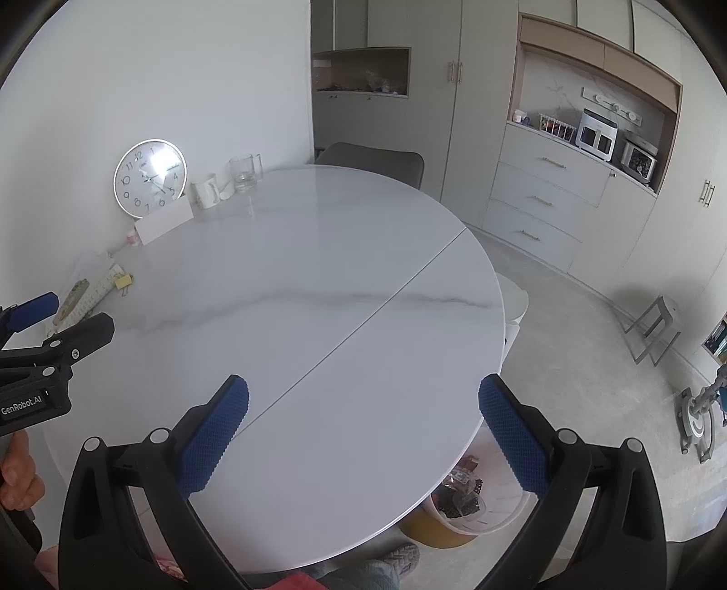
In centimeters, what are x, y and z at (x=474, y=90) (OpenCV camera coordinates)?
(77.9, -145.7, 142.8)

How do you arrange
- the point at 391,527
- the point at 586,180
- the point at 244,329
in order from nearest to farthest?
the point at 244,329 < the point at 391,527 < the point at 586,180

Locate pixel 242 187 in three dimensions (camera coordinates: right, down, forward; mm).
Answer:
(-424, -397, 867)

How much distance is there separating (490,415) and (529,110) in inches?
90.42

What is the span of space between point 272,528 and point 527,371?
1374 millimetres

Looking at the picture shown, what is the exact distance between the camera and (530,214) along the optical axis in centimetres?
172.8

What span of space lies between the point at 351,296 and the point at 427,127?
195.7cm

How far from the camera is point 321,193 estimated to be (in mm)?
830

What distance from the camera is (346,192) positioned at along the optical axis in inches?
32.82

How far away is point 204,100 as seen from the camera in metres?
0.64

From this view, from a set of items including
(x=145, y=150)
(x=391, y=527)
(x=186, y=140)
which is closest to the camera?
(x=145, y=150)

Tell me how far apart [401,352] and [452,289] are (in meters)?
0.19

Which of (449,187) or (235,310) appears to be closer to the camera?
(235,310)

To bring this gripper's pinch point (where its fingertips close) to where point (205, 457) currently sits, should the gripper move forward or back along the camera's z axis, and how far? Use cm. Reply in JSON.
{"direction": "back", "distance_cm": 5.8}

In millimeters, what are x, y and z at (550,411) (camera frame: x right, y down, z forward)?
(906, 541, 1054)

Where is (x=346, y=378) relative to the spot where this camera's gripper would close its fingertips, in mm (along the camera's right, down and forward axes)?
(-25, 78, 267)

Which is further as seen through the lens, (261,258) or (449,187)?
(449,187)

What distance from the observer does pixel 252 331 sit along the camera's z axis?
1.485ft

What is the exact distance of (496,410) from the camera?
9.3 cm

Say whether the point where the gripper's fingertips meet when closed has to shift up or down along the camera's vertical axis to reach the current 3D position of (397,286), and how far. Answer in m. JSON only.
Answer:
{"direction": "up", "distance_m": 0.063}

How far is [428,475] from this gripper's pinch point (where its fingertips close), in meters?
0.26

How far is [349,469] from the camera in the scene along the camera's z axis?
0.30 metres

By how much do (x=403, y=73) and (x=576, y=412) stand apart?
8.901 ft

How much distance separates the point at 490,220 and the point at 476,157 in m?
0.51

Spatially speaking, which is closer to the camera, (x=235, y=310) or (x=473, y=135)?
(x=235, y=310)

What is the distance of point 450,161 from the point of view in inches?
75.26

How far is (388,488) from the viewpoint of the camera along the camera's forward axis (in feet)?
0.94
